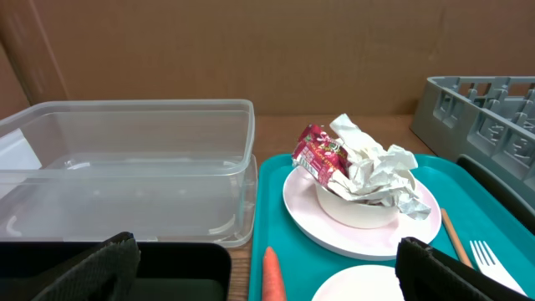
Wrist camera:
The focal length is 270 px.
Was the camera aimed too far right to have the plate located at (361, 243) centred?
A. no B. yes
A.
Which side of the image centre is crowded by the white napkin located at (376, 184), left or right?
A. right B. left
A.
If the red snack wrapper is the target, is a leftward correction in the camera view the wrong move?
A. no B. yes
B.
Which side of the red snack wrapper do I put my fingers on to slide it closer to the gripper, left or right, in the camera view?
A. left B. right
B.
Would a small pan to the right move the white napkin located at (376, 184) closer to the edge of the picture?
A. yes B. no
B.
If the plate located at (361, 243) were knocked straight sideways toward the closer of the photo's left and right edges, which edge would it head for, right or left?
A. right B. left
A.
